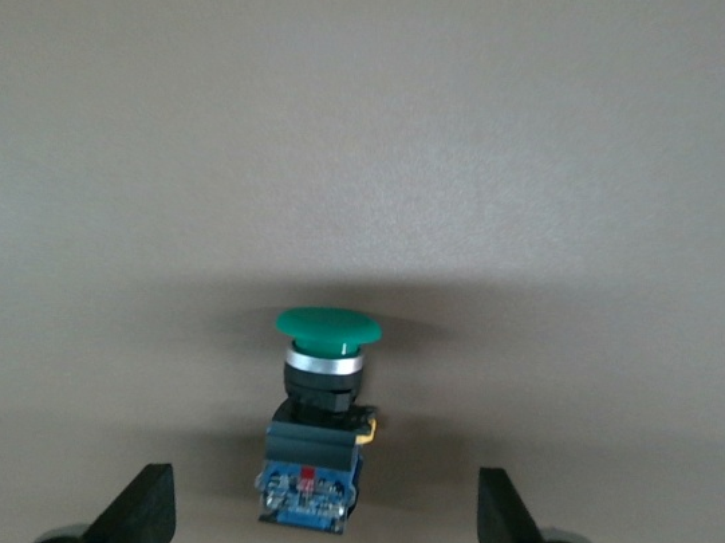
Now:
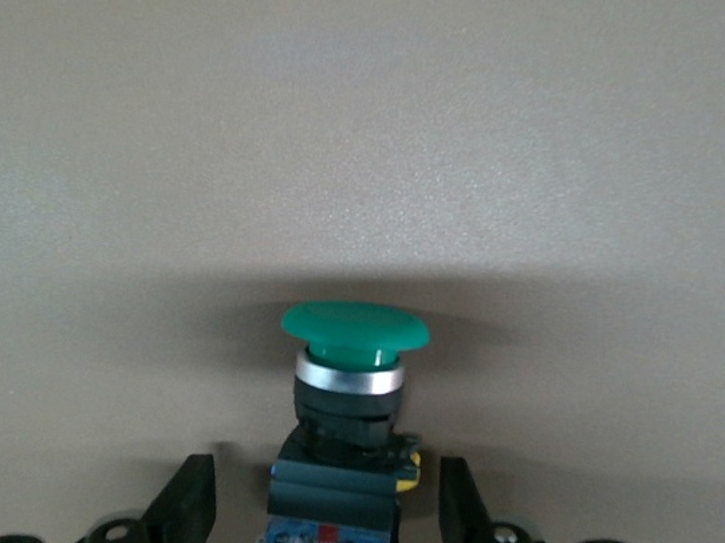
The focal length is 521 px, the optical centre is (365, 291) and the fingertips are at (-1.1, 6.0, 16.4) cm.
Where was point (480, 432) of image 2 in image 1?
[424, 403]
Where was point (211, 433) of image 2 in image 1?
[220, 406]
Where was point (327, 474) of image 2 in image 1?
[307, 431]
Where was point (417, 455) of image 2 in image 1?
[374, 419]
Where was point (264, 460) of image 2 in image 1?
[262, 422]
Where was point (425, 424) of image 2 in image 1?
[382, 397]
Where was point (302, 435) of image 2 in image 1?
[289, 404]
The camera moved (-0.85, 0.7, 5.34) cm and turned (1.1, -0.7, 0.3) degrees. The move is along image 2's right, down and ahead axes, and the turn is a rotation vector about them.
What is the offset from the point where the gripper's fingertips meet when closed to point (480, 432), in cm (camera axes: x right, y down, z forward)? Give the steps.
In image 1: (424, 403)
Lens distortion: small
Without the rotation = (424, 403) rotated by (-1.1, 0.7, -0.3) degrees = (431, 413)
Shift in x = 431 - 480 = -49 px
Pixels from centre = 431 - 365 = 66 px
Depth = (focal length * move right - pixels from centre * move ahead) / shift = (521 * (-0.85) - 66 * 5.34) / (-49) = (-442.85 - 352.44) / (-49) = -795.29 / (-49) = 16.2 cm
Right of the camera = (x - centre x) * depth / focal length = (480 - 365) * 16.2 / 521 = 3.6 cm
Down from the camera = (y - centre y) * depth / focal length = (432 - 291) * 16.2 / 521 = 4.4 cm
From the fingertips = (right, down, depth) - fingertips = (3.6, 4.4, 16.2) - (-1.1, 6.0, 16.4) = (4.7, -1.6, -0.2) cm
Would the fingertips close on that exact spot? maybe
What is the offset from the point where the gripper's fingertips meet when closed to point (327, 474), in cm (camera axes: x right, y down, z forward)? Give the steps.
In image 1: (307, 431)
Lens distortion: small
Without the rotation = (307, 431) rotated by (-1.1, 0.7, -0.3) degrees = (314, 442)
Shift in y = 442 - 474 = -32 px
Pixels from centre = 442 - 291 = 151 px
Depth = (focal length * move down - pixels from centre * move ahead) / shift = (521 * 0.7 - 151 * 5.34) / (-32) = (364.7 - 806.34) / (-32) = -441.64 / (-32) = 13.8 cm
Right of the camera = (x - centre x) * depth / focal length = (327 - 365) * 13.8 / 521 = -1.0 cm
Down from the camera = (y - centre y) * depth / focal length = (474 - 291) * 13.8 / 521 = 4.8 cm
From the fingertips = (right, down, depth) - fingertips = (-1.0, 4.8, 13.8) - (-1.1, 6.0, 16.4) = (0.1, -1.2, -2.6) cm
Would the fingertips close on that exact spot? maybe
